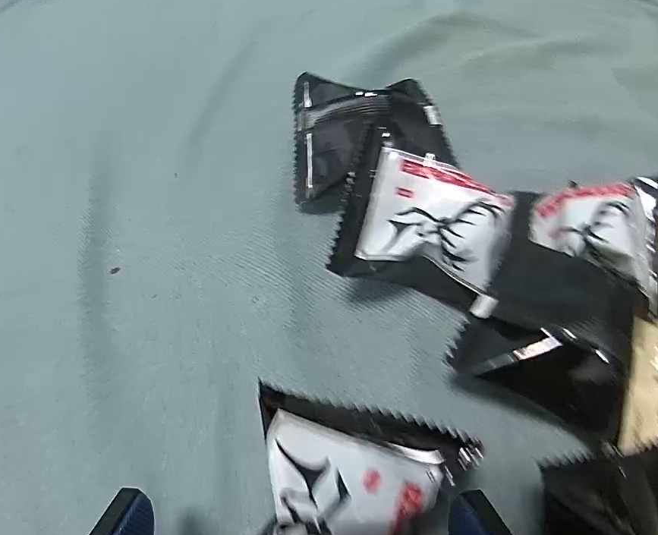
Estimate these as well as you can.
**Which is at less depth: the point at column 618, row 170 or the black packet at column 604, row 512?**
The black packet at column 604, row 512.

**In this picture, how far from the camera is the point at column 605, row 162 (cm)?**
Its depth is about 19.6 cm.

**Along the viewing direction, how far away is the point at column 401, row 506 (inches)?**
3.7 in or so.

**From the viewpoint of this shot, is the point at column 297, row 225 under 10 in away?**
Yep

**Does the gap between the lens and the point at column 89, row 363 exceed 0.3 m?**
Nope

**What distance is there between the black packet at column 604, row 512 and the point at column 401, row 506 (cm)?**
approx 5.7 cm

